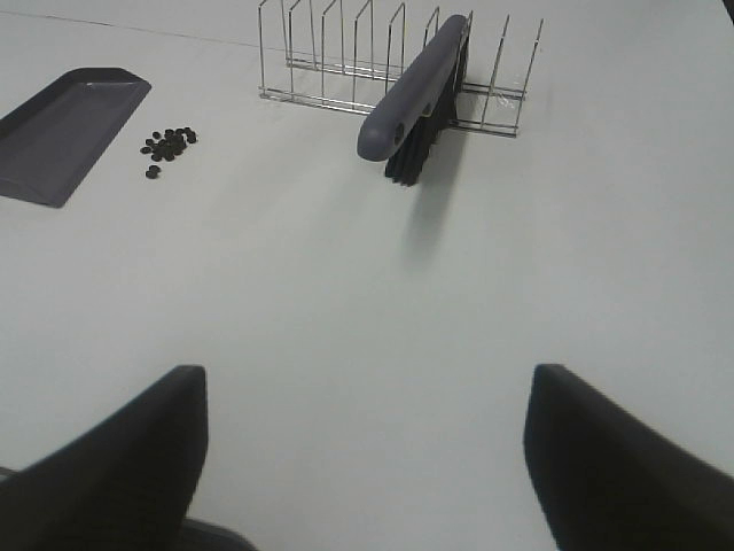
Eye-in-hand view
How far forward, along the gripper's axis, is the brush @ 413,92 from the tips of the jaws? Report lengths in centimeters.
37.5 centimeters
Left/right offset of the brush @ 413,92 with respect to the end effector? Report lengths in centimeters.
Right 4.4 centimeters
